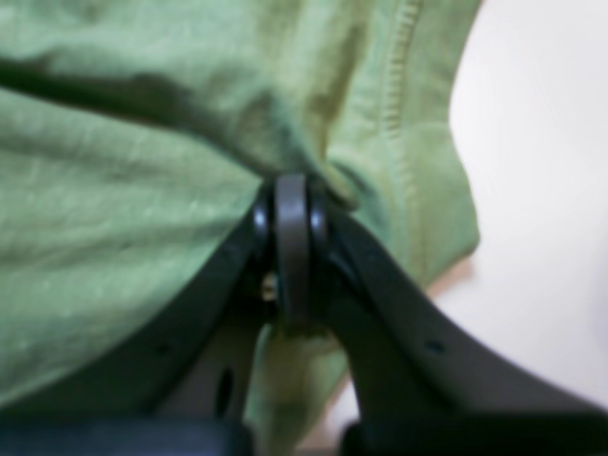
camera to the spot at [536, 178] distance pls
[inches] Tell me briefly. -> Seen from the camera, the spot at [536, 178] lies at a depth of 4.6 inches.
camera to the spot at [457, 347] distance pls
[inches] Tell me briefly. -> Seen from the camera, the spot at [457, 347] lies at a depth of 2.3 inches.
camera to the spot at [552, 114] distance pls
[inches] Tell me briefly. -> Seen from the camera, the spot at [552, 114] lies at a depth of 4.5 inches.
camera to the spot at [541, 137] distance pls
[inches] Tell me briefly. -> Seen from the camera, the spot at [541, 137] lies at a depth of 4.5 inches.
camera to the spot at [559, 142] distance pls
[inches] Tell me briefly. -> Seen from the camera, the spot at [559, 142] lies at a depth of 4.6 inches.
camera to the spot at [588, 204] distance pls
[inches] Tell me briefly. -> Seen from the camera, the spot at [588, 204] lies at a depth of 4.7 inches.
